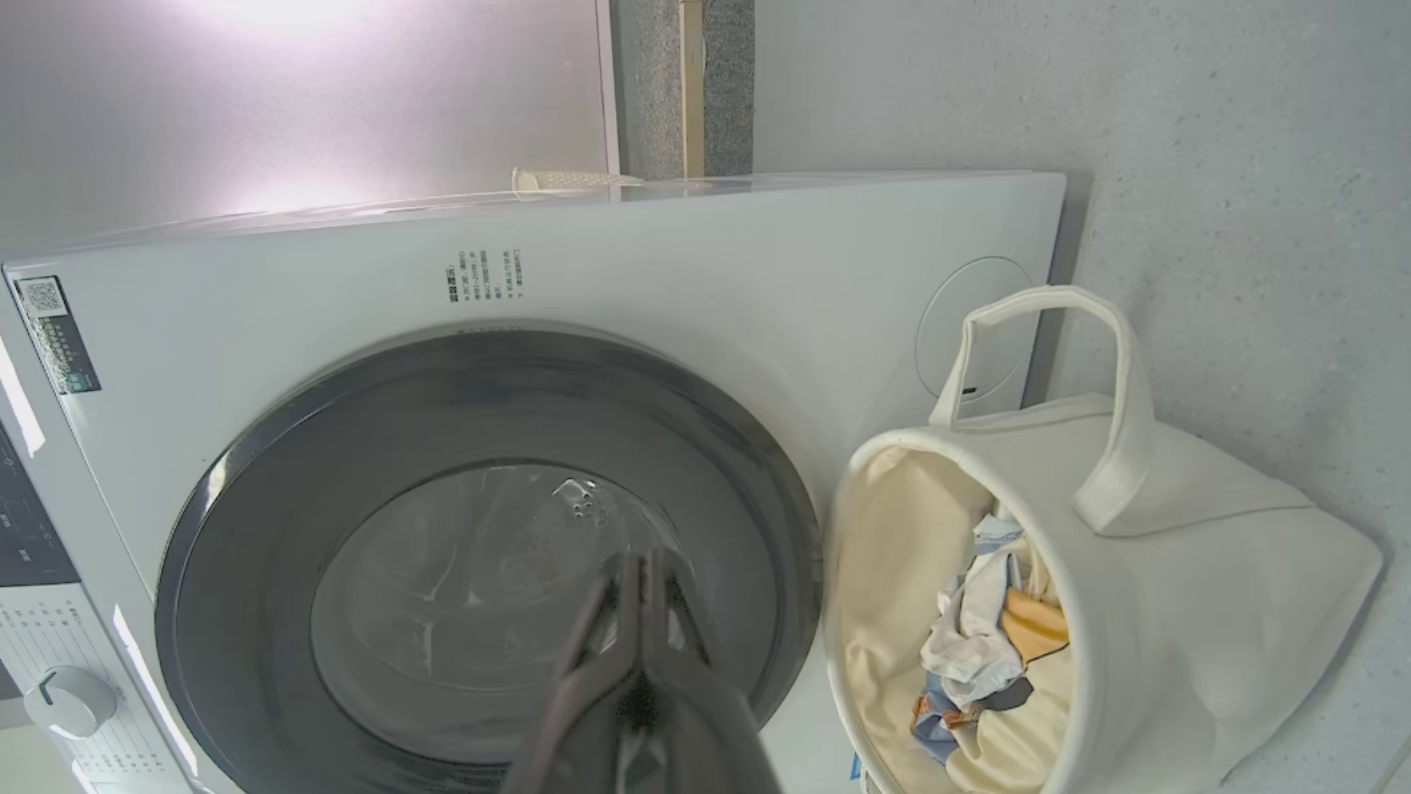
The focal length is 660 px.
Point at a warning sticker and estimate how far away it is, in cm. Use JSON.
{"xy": [484, 274], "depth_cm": 41.1}
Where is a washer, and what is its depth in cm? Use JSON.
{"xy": [283, 445], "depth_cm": 37.8}
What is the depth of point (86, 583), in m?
0.425
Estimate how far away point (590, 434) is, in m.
0.439
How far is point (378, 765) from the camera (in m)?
0.533
